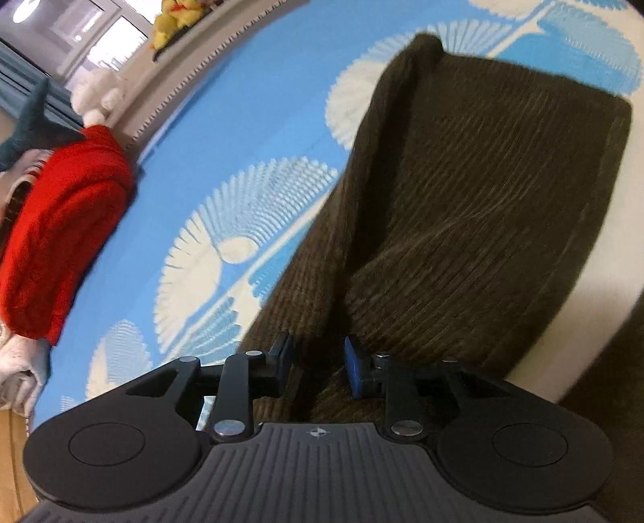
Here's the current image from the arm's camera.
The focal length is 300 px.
Q1. Say which is nearer to the lens: the point at (488, 159) or the point at (520, 465).
A1. The point at (520, 465)

Q2. Does the point at (244, 441) sit beyond the 10 cm mark from the camera?
A2. No

Q3. Does the point at (246, 128) lie farther from the camera than the point at (98, 182)?
A3. No

Q4. Estimate the distance between the camera and the point at (152, 314). In centimetres, please. A rough figure will do.
A4. About 34 cm

Q5. Compute the norm of the vector from the point at (98, 182) to the point at (152, 314). In centimetres, please. A rough figure will do.
A5. About 39 cm

Q6. What's the z-distance of the point at (386, 46) from the camera? In centimetres, please. A rough figure will do.
A6. About 30 cm

Q7. Distance between the point at (246, 128) and the point at (488, 159) please
In centimetres, please. A rough figure will do.
A7. About 34 cm

Q8. The point at (386, 46) from the point at (244, 441), distance? In centimetres, please. A rough figure will do.
A8. About 41 cm

